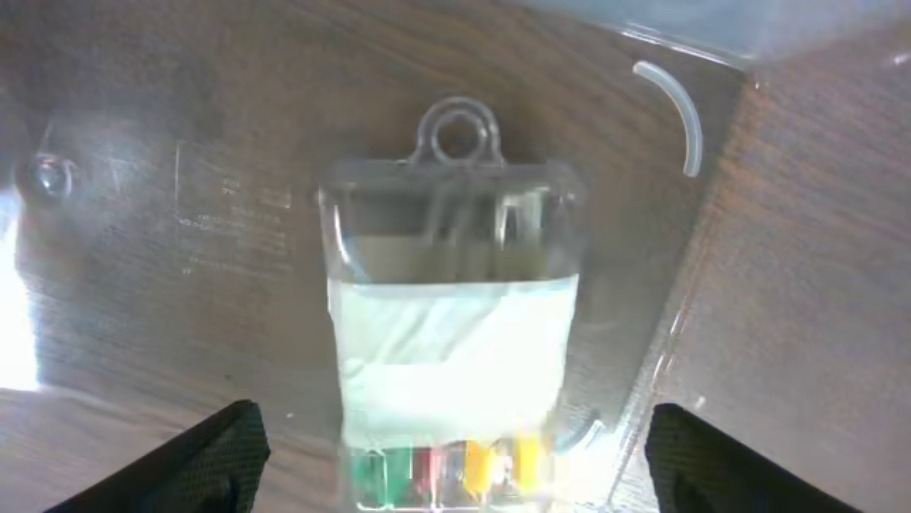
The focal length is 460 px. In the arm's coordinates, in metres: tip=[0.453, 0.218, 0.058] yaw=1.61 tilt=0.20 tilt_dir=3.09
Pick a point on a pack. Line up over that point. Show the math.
Pack: pixel (456, 328)
Where the gripper would land: (449, 361)
Error right in the picture ≈ 0.002 m
Error up in the picture ≈ 0.009 m
Picture right, in the arm's axes = (cos(yaw), sin(yaw)) = (cos(1.61), sin(1.61)) = (-0.039, 0.999)
Picture up, in the arm's axes = (-sin(yaw), cos(yaw)) = (-0.999, -0.039)
Move = error right * picture right + error up * picture up = 0.002 * (-0.039, 0.999) + 0.009 * (-0.999, -0.039) = (-0.009, 0.002) m
New position = tip + move = (0.453, 0.218) + (-0.009, 0.002) = (0.444, 0.220) m
Length of the move = sqrt((-0.009)^2 + 0.002^2) = 0.009 m
Lined up to begin with (within 0.02 m)? 0.009 < 0.02, so yes
